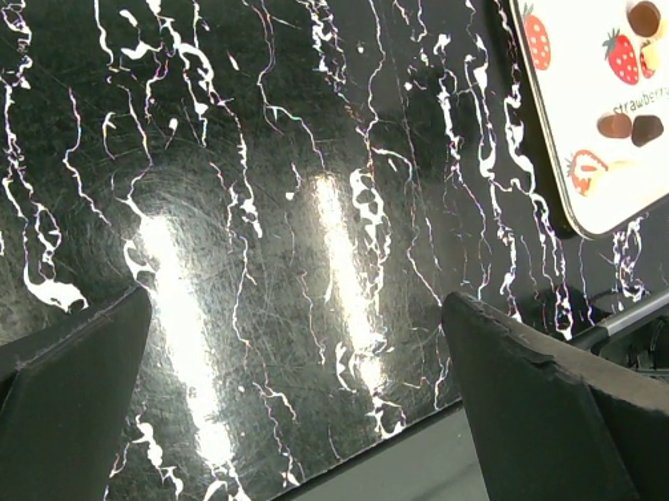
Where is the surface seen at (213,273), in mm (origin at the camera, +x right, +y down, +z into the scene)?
(-78, 14, 330)

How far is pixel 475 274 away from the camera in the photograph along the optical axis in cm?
44.4

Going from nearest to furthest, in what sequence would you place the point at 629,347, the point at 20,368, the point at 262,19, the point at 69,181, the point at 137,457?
the point at 20,368, the point at 69,181, the point at 137,457, the point at 262,19, the point at 629,347

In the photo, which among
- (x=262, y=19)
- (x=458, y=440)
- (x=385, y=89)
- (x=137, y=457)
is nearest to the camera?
(x=137, y=457)

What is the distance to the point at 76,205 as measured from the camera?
0.288m

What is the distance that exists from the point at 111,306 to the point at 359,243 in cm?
27.6

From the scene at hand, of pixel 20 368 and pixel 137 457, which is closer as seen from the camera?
pixel 20 368

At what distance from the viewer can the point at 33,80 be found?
0.905ft

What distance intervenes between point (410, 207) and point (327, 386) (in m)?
0.149

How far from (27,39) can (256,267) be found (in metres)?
0.190

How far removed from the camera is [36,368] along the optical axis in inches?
3.32

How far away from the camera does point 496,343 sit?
0.371 feet

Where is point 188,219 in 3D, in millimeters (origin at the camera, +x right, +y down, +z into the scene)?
(-92, -19, 321)

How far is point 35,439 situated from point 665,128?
0.661 metres

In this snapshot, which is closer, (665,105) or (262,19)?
(262,19)

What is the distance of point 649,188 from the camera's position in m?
0.555

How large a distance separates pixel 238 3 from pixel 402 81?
13.9 centimetres

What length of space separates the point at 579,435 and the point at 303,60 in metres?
0.328

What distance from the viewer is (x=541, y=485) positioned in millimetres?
94

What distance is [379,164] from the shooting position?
39.4 centimetres

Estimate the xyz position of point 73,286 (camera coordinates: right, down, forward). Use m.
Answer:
(-0.150, 0.021, 0.289)

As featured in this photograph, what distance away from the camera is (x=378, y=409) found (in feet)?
1.300

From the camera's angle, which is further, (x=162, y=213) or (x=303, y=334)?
(x=303, y=334)
